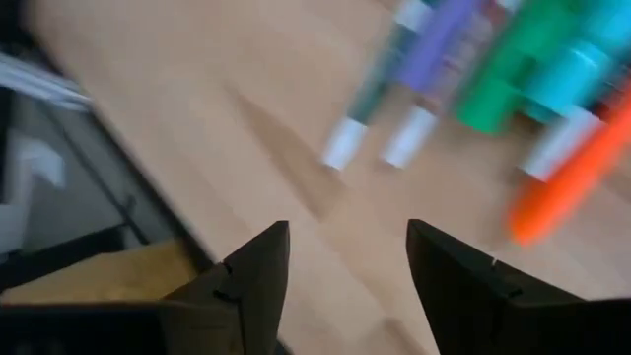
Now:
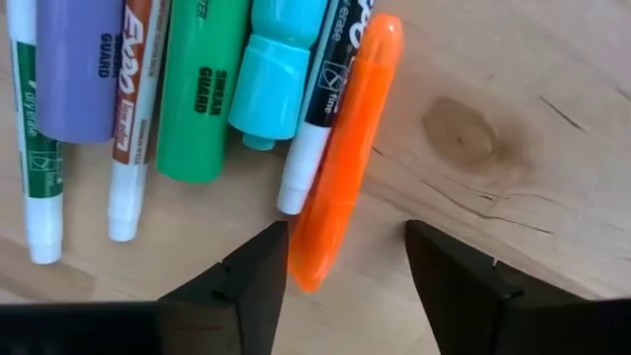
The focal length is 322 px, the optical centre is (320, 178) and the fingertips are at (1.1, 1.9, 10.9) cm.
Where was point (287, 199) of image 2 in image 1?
[533, 163]
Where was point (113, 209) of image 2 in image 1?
[401, 140]
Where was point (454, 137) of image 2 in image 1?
out of view
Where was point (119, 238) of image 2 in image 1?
[392, 162]
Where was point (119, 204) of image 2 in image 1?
[407, 138]
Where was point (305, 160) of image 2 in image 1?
[565, 135]
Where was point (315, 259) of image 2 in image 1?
[536, 217]
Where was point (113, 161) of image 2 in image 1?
[417, 107]
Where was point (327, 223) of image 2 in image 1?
[555, 192]
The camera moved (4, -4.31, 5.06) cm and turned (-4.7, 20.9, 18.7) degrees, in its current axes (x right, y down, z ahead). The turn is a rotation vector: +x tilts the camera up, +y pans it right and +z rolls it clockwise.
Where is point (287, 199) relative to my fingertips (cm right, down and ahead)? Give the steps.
Same point in image 1: (533, 163)
Lens distortion: small
Without the rotation = (533, 163) rotated by (4.7, -20.9, -18.7) degrees = (378, 99)
Shift in y = 99 - 199 = -100 px
Pixels from centre = 99 - 178 = -79 px
Depth = (focal length * move down - pixels from centre * move ahead) / shift = (322 * (-4.31) - (-79) * 5.06) / (-100) = (-1387.82 - (-399.74)) / (-100) = -988.08 / (-100) = 9.9 cm
Right of the camera = (x - centre x) * depth / focal length = (287 - 320) * 9.9 / 322 = -1.0 cm
Down from the camera = (y - centre y) * depth / focal length = (199 - 178) * 9.9 / 322 = 0.6 cm
From the fingertips = (right, down, depth) - fingertips = (-1.0, 0.6, 9.9) - (1.1, 1.9, 10.9) = (-2.1, -1.3, -1.0) cm
Would the fingertips close on that exact spot? maybe
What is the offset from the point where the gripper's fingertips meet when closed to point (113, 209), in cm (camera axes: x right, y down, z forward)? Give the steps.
Same point in image 1: (401, 140)
Lens distortion: small
Without the rotation = (401, 140) rotated by (4.7, -20.9, -18.7) degrees = (263, 109)
Shift in x = 263 - 113 = 150 px
Pixels from centre = 263 - 320 = -57 px
Depth = (focal length * move right - pixels from centre * move ahead) / shift = (322 * 4 - (-57) * 5.06) / 150 = (1288 - (-288.42)) / 150 = 1576.42 / 150 = 10.5 cm
Right of the camera = (x - centre x) * depth / focal length = (113 - 320) * 10.5 / 322 = -6.8 cm
Down from the camera = (y - centre y) * depth / focal length = (209 - 178) * 10.5 / 322 = 1.0 cm
From the fingertips = (right, down, depth) - fingertips = (-6.8, 1.0, 10.5) - (1.1, 1.9, 10.9) = (-7.9, -0.9, -0.4) cm
Would the fingertips close on that exact spot? no
